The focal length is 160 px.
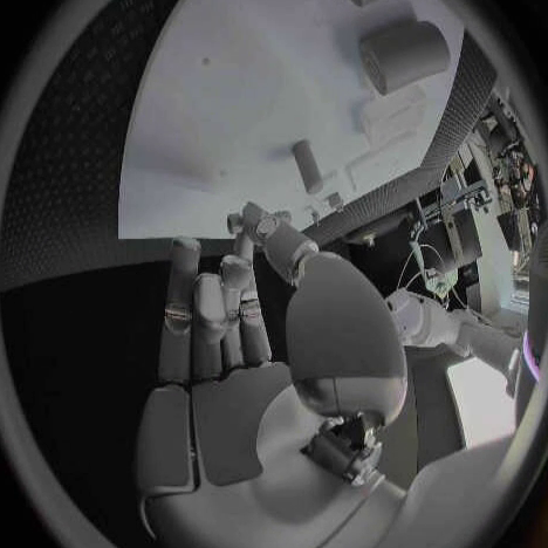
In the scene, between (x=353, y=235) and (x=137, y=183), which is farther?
(x=353, y=235)

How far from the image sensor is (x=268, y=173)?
14.9cm

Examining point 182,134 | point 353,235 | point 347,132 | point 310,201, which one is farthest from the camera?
point 353,235

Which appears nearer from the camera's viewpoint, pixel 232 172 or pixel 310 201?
pixel 232 172

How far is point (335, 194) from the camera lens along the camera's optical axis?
24.5 cm

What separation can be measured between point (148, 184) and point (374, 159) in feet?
0.906

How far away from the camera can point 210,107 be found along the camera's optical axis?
69mm

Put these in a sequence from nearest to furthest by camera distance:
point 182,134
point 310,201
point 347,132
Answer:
point 182,134, point 347,132, point 310,201

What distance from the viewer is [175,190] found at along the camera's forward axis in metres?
0.121

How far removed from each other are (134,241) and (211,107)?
19.7 centimetres

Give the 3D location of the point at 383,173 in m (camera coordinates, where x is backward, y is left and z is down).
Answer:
(-0.233, -0.206, -0.150)

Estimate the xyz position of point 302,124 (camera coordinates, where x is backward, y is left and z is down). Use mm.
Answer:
(-105, -24, -97)

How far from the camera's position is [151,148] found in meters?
0.073

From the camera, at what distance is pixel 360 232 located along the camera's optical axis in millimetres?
1343

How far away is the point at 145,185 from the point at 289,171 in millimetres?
140

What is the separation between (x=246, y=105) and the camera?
7.8 centimetres

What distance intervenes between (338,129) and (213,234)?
0.218m

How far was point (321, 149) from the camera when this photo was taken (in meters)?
0.141

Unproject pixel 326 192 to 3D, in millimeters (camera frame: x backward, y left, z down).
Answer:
(-238, -86, -107)

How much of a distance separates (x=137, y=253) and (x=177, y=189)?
15.9 cm

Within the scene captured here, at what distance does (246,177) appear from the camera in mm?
144

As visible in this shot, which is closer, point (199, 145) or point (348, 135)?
point (199, 145)
